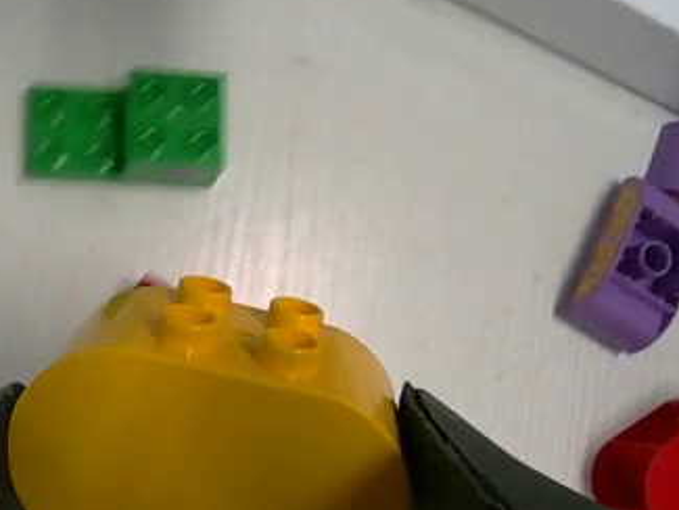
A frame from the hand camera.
For this image, determine the depth of the spot at <544, 95>. Report lengths in centimeters.
=> Roughly 34.0 cm
Measure the spot at <640, 408> to the spot at <544, 95>, straight line. Report lengths in centimeters.
=> Roughly 12.9 cm
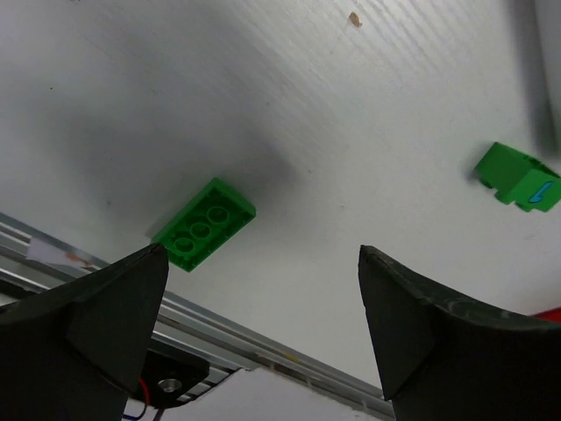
For this image, determine the depth of the spot at <363, 16>. Report lengths in centimeters.
=> Roughly 15.3 cm
Measure the spot at <320, 266> to the spot at <468, 310>, straight line. Report lengths in centimeters.
=> Roughly 17.2 cm
